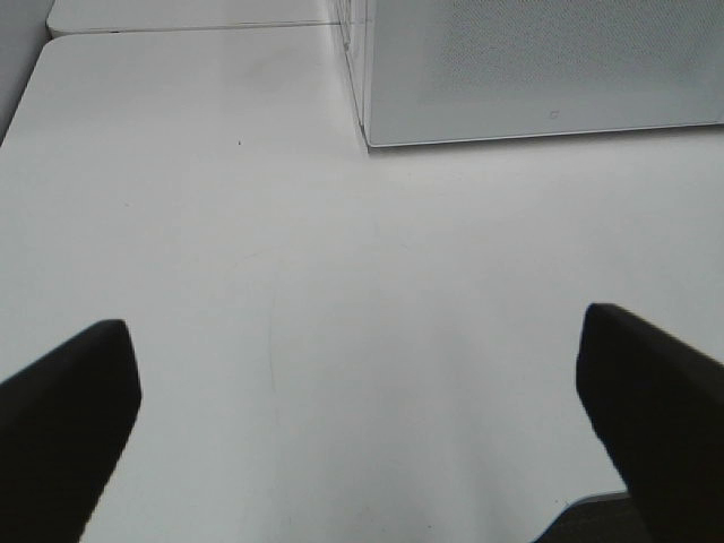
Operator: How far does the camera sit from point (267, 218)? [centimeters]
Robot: It's about 48.0 cm away.
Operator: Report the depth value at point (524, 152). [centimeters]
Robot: Point (524, 152) sits about 54.1 cm away.
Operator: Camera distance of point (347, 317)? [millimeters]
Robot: I'd say 415 mm.
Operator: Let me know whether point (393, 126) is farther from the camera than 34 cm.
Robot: yes
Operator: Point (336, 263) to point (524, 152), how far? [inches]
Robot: About 8.9 in apart.
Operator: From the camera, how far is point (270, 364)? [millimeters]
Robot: About 389 mm.
